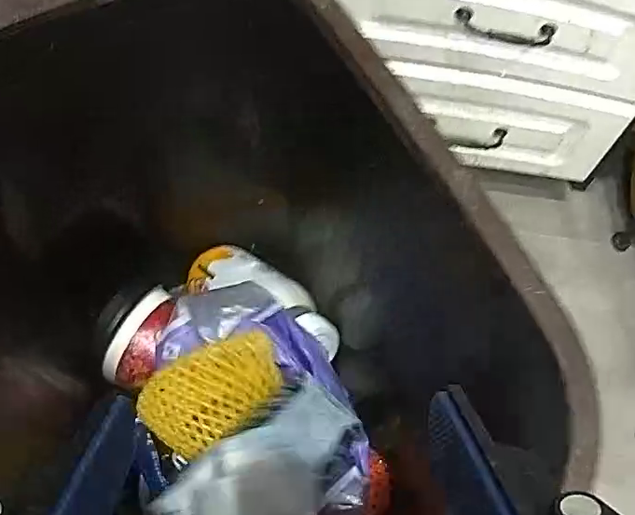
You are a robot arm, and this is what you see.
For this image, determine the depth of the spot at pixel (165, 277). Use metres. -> Maybe 0.429 metres.
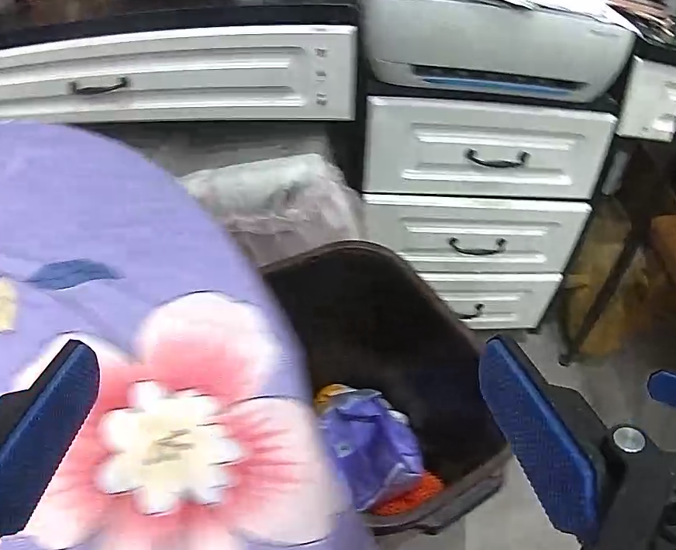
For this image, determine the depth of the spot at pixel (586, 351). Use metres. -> Maybe 0.993 metres.
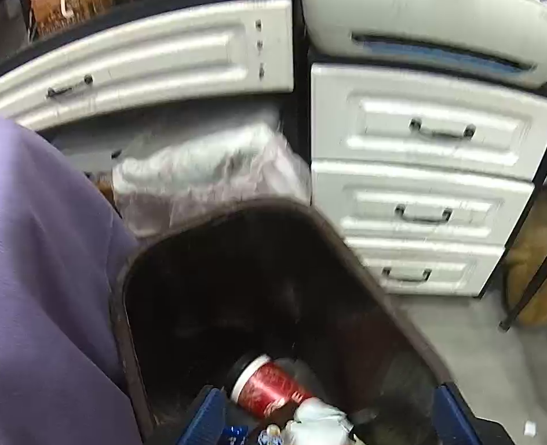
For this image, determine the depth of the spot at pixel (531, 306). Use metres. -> Maybe 0.679 metres.
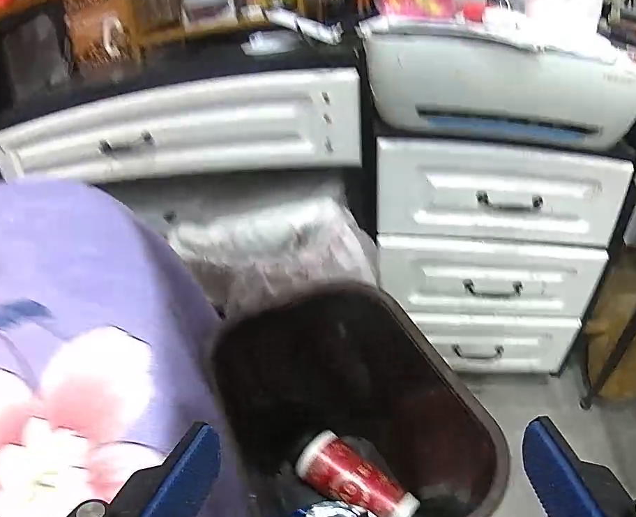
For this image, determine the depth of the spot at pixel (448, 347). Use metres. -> Maybe 0.839 metres.
